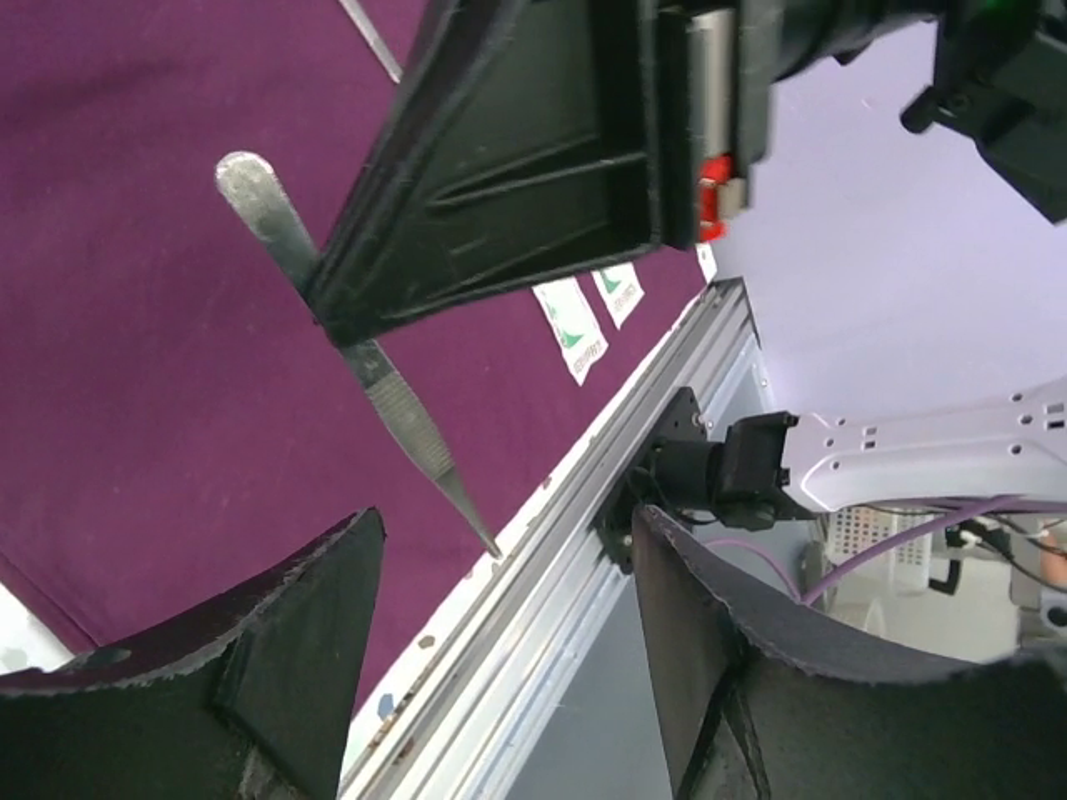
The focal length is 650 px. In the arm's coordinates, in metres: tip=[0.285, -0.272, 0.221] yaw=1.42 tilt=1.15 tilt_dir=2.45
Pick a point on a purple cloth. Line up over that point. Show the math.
Purple cloth: at (187, 429)
Going straight down, the gripper lands at: (164, 476)
Error right in the picture ≈ 0.009 m
Error up in the picture ≈ 0.022 m
Picture right, in the arm's axes = (cos(yaw), sin(yaw)) = (cos(1.42), sin(1.42)) = (0.150, 0.989)
Picture up, in the arm's axes = (-sin(yaw), cos(yaw)) = (-0.989, 0.150)
Move = error right × picture right + error up × picture up = 0.009 × (0.150, 0.989) + 0.022 × (-0.989, 0.150) = (-0.020, 0.012) m
New position = tip + move = (0.285, -0.272) + (-0.020, 0.012) = (0.265, -0.260) m
Distance to move = √((-0.020)² + 0.012²) = 0.023 m
Lined up to begin with (within 0.02 m)? 0.023 ≥ 0.02, so no
